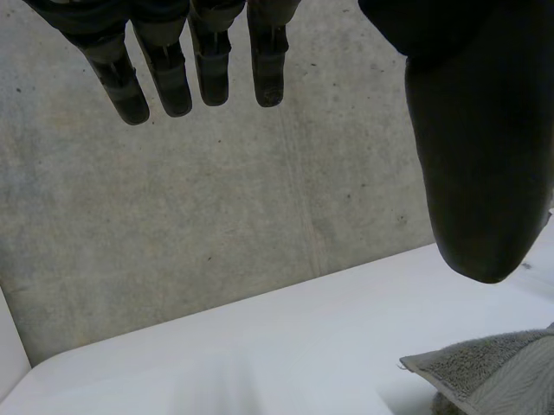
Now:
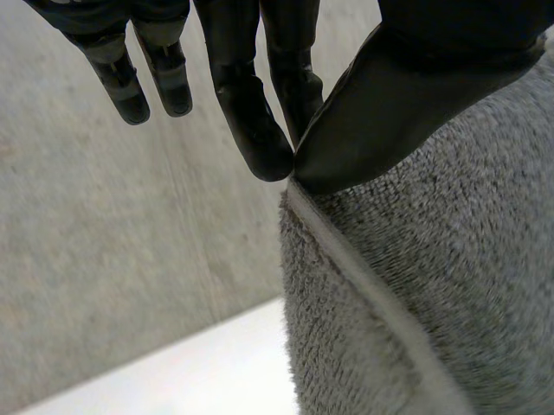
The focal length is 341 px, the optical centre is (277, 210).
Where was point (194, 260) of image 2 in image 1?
[299, 215]
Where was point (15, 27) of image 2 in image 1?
out of view
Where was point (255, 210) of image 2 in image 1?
[361, 171]
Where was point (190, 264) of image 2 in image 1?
[295, 218]
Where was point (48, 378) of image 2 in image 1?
[175, 302]
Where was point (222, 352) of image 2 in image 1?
[322, 302]
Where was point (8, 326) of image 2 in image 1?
[147, 255]
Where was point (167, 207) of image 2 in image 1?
[278, 162]
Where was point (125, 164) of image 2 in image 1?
[243, 120]
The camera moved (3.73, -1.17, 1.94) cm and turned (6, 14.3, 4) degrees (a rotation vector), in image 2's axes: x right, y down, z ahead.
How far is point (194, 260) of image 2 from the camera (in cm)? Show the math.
Same point in image 1: (299, 215)
Lens distortion: small
Corrected for the turn = (299, 215) rotated by (-6, -14.3, -4) degrees = (215, 253)
Parallax in x = 215 − 194 = 21 px
Pixels from centre = 215 − 277 = -62 px
Depth = (focal length × move right − pixels from centre × move ahead) / parallax = (341 × 3.73 − (-62) × 1.94) / 21 = (1271.93 − (-120.28)) / 21 = 1392.21 / 21 = 66.3 cm
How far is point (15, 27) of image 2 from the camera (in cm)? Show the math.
Same point in image 1: out of view, so can't triangulate
Depth ≈ 52.9 cm
